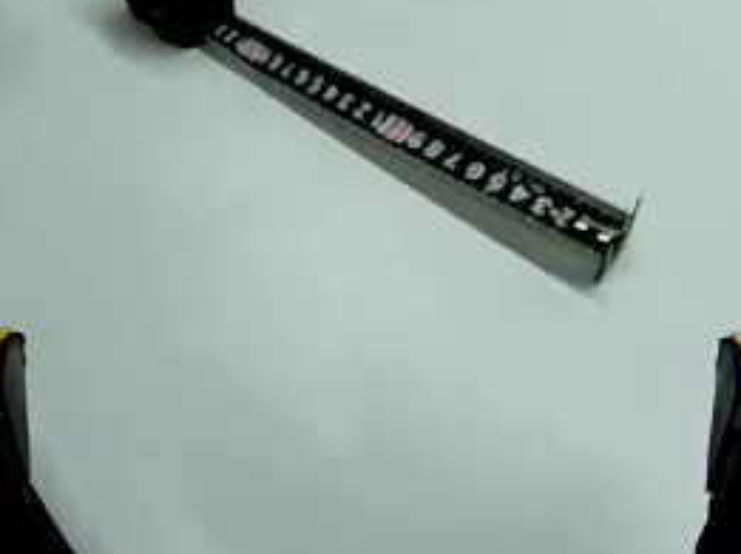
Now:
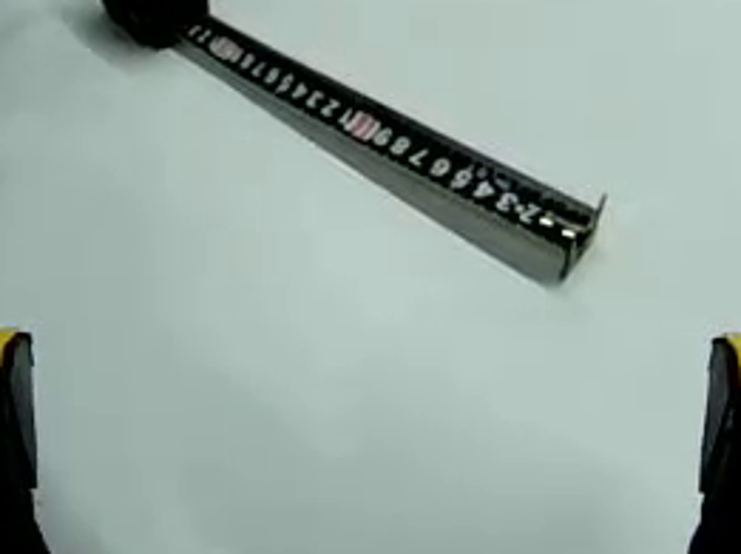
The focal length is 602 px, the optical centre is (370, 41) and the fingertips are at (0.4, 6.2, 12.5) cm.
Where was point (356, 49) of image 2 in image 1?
[384, 51]
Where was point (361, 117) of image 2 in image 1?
[394, 120]
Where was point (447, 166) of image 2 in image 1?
[481, 169]
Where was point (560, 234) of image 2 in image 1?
[595, 238]
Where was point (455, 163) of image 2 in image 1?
[490, 167]
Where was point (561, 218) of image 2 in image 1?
[596, 223]
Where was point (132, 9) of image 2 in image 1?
[155, 7]
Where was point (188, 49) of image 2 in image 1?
[215, 49]
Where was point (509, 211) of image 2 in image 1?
[544, 215]
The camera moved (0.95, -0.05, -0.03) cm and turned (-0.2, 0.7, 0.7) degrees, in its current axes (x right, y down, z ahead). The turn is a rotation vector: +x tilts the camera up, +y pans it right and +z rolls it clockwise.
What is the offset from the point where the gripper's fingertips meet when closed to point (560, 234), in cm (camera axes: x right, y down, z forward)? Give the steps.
Same point in image 1: (595, 238)
Lens distortion: too large to triangulate
Estimated depth ~ 18.9 cm
Right of the camera ~ 6.4 cm
Down from the camera ~ 6.5 cm
Offset = (right, down, depth) - fingertips = (6.4, 6.5, 18.9) - (0.4, 6.2, 12.5) = (6.0, 0.3, 6.4) cm
Would closing now pinch that exact spot? no
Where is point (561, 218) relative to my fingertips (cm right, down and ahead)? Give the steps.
Same point in image 1: (596, 223)
Lens distortion: too large to triangulate
Estimated depth ~ 19.3 cm
Right of the camera ~ 6.6 cm
Down from the camera ~ 6.1 cm
Offset = (right, down, depth) - fingertips = (6.6, 6.1, 19.3) - (0.4, 6.2, 12.5) = (6.2, -0.1, 6.8) cm
Would closing now pinch that exact spot? no
